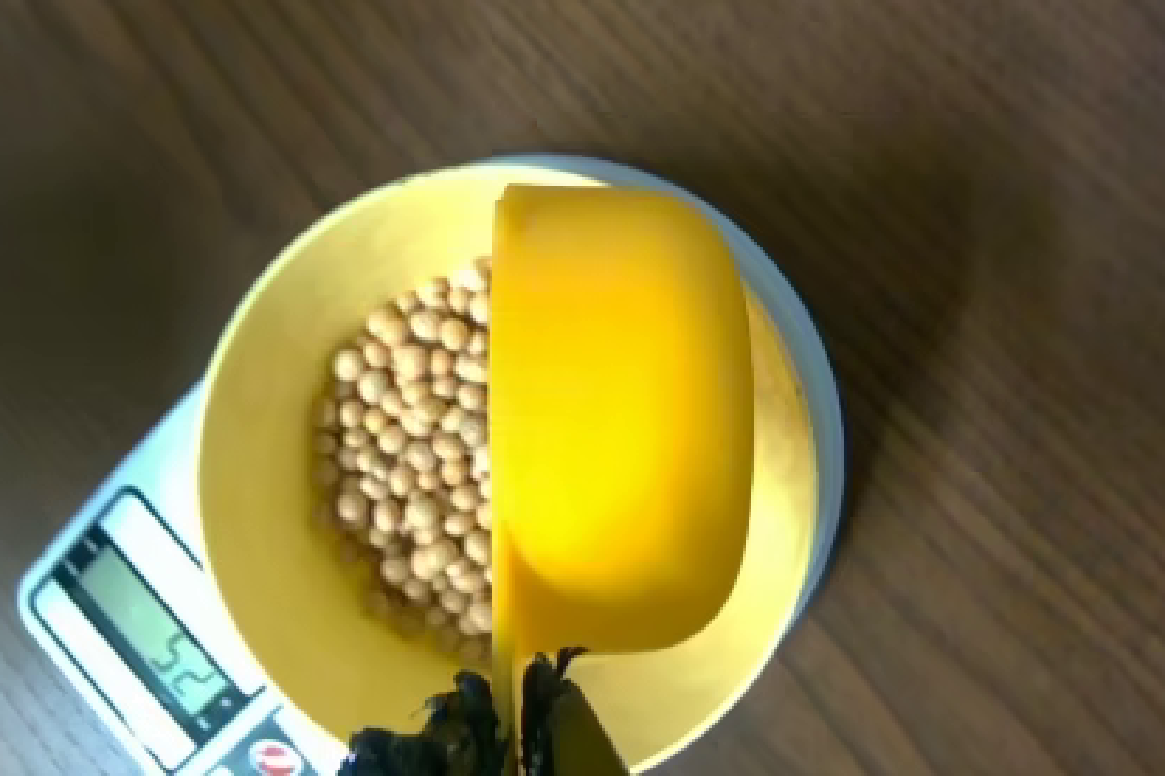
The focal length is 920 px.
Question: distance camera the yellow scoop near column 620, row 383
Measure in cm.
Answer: 10.5 centimeters

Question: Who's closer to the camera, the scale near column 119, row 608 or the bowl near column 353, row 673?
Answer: the bowl

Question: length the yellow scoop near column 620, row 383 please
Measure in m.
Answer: 0.058 meters

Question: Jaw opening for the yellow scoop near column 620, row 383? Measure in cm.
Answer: 3.2 centimeters

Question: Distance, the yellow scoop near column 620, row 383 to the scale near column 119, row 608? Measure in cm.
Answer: 20.2 centimeters

